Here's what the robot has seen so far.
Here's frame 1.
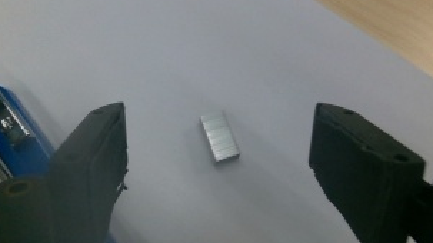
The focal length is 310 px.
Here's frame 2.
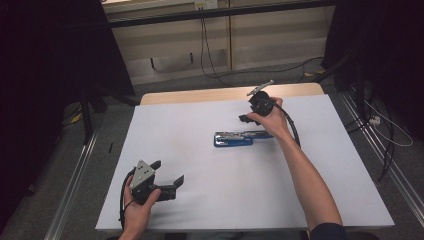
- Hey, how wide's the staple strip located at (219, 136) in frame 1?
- 1.2 cm.
